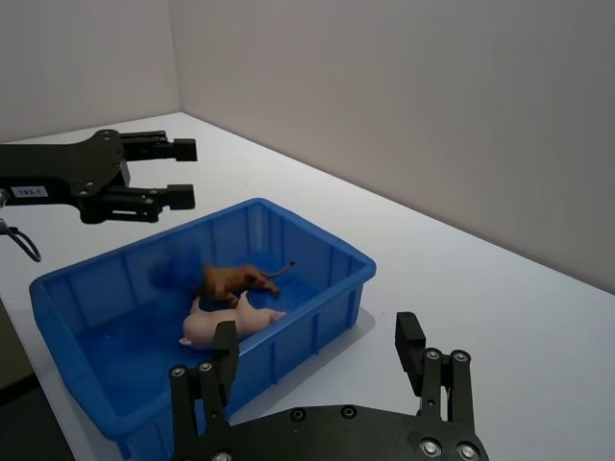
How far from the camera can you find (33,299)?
0.956 feet

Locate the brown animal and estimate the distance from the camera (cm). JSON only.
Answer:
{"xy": [232, 279], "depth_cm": 38.5}

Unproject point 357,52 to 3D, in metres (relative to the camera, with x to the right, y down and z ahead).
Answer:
(0.078, -0.266, 0.561)

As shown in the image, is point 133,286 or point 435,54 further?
point 435,54

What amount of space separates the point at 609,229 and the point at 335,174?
401 mm

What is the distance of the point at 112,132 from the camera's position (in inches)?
12.09

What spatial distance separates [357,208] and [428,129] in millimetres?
150

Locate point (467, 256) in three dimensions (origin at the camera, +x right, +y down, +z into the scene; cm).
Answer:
(20.6, 3.3, 47.9)

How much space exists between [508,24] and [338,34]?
0.813 ft

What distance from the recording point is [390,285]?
1.408 feet

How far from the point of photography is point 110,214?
0.860 feet

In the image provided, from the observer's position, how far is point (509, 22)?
0.410 metres

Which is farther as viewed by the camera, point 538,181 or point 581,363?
point 538,181

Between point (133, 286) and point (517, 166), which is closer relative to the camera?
point (133, 286)

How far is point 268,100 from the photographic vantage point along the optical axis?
2.436ft

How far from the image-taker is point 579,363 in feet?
1.120

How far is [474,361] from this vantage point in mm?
342

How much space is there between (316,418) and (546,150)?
441 millimetres
